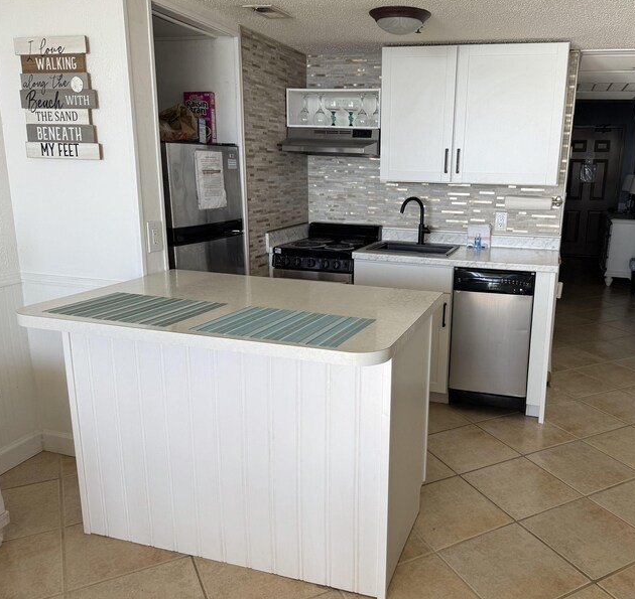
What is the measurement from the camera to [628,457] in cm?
297

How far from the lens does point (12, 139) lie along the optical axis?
268cm

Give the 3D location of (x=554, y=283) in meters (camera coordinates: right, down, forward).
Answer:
(1.29, -0.09, 3.21)

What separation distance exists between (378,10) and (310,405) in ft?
6.32

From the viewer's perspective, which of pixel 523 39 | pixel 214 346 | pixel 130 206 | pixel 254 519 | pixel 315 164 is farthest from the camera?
pixel 315 164

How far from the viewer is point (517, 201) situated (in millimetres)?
3670

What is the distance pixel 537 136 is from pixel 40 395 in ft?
10.0

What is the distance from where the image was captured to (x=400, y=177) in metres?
3.70

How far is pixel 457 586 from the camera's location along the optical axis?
2.05 meters

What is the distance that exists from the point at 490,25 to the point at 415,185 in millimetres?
1192

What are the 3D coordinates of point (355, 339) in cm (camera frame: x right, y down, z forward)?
(11, 12, 171)

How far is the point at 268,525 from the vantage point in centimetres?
206

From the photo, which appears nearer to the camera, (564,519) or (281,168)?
(564,519)

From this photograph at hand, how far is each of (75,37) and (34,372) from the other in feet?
5.24

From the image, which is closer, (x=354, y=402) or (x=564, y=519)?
(x=354, y=402)

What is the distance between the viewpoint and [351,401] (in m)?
1.86

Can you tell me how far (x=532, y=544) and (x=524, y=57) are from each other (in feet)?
8.44

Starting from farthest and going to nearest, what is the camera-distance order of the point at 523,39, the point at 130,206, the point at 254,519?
the point at 523,39 → the point at 130,206 → the point at 254,519

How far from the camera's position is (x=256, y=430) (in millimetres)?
2004

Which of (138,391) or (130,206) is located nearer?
(138,391)

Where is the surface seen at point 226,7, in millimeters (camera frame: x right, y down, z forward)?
(-442, -1418, 2861)

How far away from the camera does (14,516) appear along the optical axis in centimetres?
248

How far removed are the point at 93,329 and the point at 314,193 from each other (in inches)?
104
